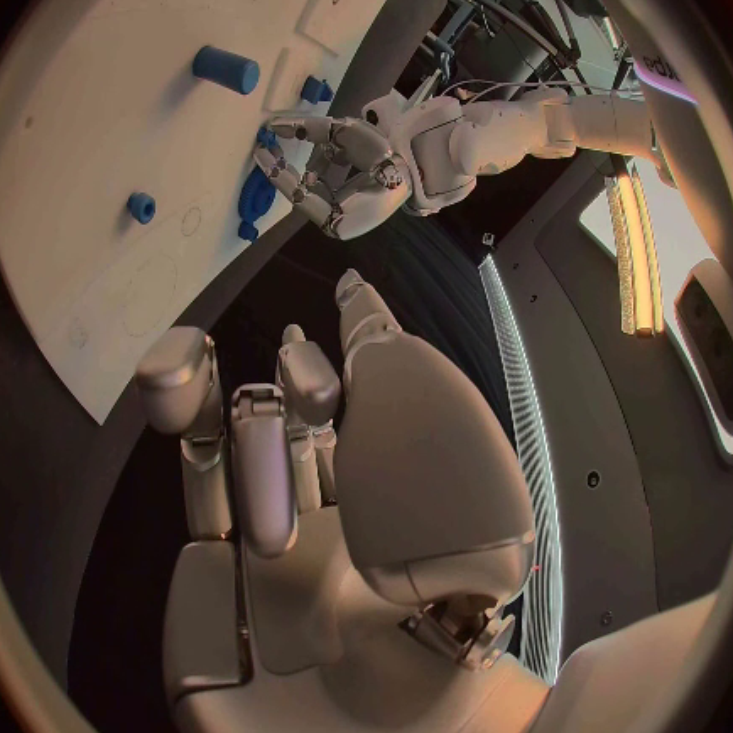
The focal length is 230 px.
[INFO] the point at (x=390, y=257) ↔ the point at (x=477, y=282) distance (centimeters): 168
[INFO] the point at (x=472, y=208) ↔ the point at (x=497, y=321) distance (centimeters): 139
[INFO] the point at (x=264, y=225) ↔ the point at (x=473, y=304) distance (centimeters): 208
